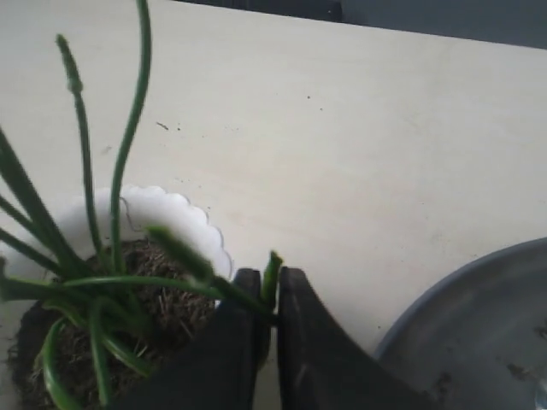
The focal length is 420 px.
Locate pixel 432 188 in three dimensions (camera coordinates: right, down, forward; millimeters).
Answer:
(97, 1, 257)

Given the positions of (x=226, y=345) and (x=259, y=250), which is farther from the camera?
(x=259, y=250)

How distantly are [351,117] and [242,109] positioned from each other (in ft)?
0.29

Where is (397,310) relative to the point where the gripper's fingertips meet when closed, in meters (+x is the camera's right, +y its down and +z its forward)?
(0.064, 0.031, 0.096)

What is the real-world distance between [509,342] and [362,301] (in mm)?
68

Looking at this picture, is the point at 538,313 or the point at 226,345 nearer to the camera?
the point at 226,345

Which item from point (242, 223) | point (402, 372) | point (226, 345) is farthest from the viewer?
point (242, 223)

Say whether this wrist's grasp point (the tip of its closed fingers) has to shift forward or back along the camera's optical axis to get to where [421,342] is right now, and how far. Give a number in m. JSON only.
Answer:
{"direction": "forward", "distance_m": 0.076}

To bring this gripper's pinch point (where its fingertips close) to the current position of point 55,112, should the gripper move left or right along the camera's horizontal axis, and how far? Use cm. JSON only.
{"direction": "left", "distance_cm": 19.5}

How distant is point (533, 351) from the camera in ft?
0.62

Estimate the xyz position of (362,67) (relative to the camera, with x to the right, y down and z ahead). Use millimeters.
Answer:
(71, -94, 334)

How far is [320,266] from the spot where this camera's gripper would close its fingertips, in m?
0.12

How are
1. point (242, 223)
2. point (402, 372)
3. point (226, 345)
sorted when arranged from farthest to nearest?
point (242, 223), point (402, 372), point (226, 345)

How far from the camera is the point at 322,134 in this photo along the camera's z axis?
0.985ft

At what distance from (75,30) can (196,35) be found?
0.15 m

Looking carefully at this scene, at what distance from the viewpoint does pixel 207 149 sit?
315mm

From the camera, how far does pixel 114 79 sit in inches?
15.45

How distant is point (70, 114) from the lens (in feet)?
1.23

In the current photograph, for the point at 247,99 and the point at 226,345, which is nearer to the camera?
the point at 226,345

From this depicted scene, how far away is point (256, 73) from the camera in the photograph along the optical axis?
1.171ft

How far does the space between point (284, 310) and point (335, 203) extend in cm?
17.5

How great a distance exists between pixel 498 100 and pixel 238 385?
11.25 inches

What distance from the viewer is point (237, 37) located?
39.4cm

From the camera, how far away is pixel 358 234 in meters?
0.25

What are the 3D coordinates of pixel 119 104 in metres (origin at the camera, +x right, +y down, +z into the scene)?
(-0.133, -0.071, 0.367)

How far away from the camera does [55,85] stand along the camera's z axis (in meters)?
0.41

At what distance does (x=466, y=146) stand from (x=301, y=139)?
0.353ft
